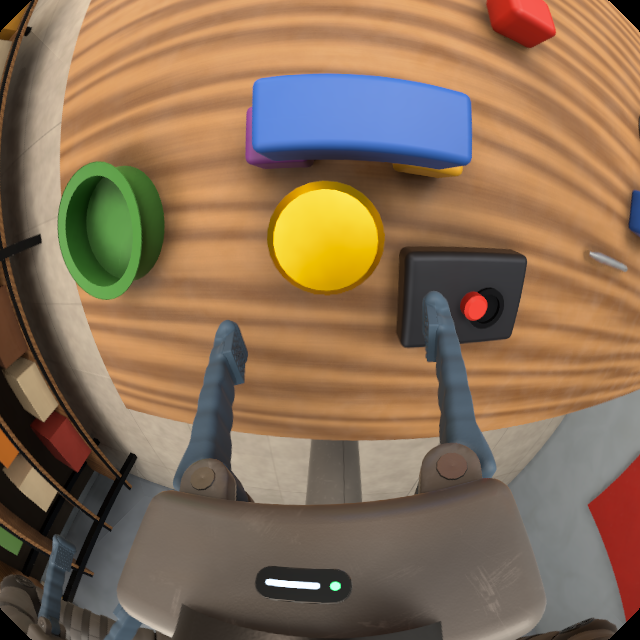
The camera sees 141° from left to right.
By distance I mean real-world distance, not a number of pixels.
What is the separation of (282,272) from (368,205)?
0.06 metres

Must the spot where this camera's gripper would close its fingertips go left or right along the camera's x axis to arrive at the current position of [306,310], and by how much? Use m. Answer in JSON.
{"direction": "left", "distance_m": 0.021}

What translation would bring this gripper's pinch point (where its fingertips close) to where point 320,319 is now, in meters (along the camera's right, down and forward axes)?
(-0.007, -0.004, 0.101)

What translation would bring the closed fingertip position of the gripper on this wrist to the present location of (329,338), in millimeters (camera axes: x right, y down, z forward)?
(3, 17, 112)

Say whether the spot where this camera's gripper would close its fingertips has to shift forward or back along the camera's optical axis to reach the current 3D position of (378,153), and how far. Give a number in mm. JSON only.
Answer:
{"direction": "back", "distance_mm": 53}

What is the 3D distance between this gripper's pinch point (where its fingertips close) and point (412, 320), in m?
0.10

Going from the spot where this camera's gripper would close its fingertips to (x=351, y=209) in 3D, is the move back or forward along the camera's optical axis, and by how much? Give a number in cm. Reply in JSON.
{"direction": "back", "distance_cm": 4.4}

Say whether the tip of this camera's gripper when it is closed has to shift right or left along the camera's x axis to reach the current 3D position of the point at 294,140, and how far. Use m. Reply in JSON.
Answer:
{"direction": "left", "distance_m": 0.021}

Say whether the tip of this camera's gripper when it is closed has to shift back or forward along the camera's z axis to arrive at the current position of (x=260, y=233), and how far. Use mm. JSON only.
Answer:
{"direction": "forward", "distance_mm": 61}

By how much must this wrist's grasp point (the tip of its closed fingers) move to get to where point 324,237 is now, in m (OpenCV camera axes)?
(-0.005, -0.050, -0.036)

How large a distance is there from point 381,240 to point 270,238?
0.212 ft

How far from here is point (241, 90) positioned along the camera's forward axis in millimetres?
169

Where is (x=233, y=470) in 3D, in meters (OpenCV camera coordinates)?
(-0.730, 1.270, 1.853)

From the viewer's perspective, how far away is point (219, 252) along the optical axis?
0.25 meters

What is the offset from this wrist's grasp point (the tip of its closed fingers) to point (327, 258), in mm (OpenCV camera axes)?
(-3, -39, -30)

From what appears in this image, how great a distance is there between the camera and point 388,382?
1.033 feet

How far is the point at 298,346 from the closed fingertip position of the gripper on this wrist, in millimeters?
125

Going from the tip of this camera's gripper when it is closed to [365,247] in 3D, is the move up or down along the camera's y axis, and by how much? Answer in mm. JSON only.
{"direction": "up", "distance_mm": 45}

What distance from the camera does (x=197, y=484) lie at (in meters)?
0.06

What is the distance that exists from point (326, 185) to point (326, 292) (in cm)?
6.4
